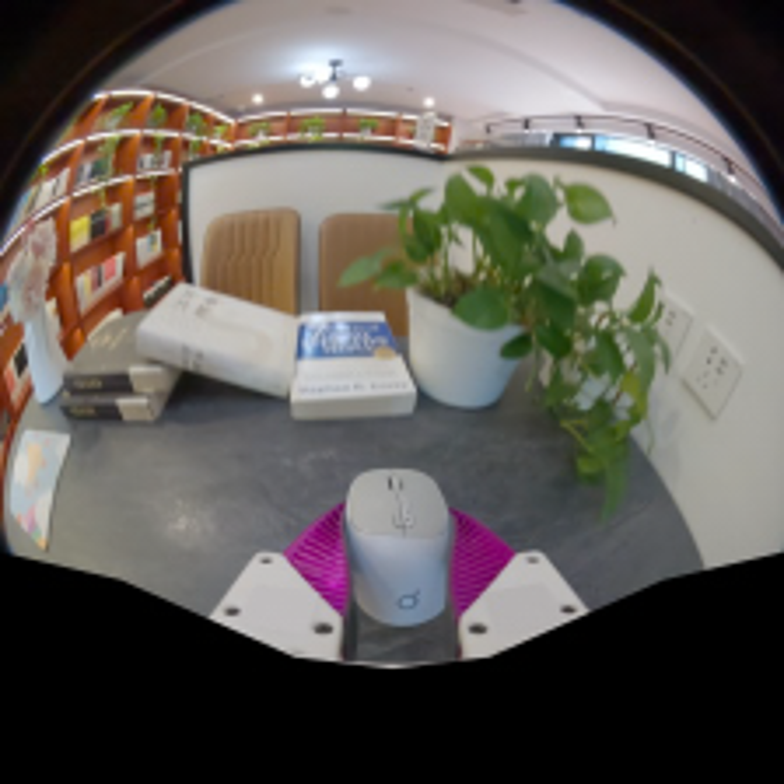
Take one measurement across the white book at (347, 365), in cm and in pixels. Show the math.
Real span ≈ 13.0 cm
Edge pixels: (299, 365), (404, 365)
Span in pixels = 404 - 299 = 105 px
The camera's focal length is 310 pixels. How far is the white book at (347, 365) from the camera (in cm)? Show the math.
Depth = focal length × real span / span in pixels = 310 × 13.0 / 105 = 38.4 cm
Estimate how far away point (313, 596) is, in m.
0.08
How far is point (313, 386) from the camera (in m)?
0.33
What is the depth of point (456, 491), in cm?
27.9
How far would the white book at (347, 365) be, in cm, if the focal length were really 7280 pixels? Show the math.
Depth = focal length × real span / span in pixels = 7280 × 13.0 / 105 = 901.3 cm
